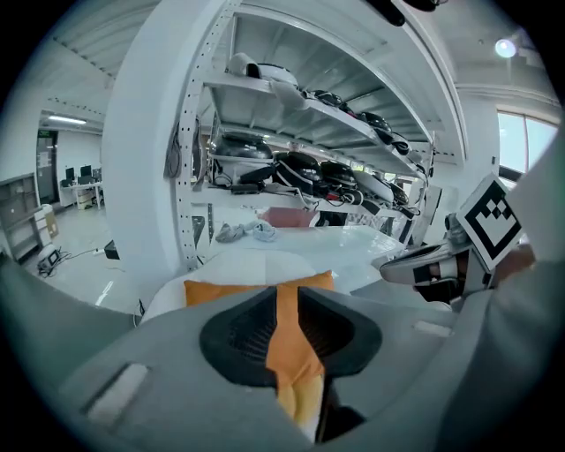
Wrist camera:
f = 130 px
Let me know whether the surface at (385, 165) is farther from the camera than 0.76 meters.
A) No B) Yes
B
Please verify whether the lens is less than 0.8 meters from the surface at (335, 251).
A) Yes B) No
B
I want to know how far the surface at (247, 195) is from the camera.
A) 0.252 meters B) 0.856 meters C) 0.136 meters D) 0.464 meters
D
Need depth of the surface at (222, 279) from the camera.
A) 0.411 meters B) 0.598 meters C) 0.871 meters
A
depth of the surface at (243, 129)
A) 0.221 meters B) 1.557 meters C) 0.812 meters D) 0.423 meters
C
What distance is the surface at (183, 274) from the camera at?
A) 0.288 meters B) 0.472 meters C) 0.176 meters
B
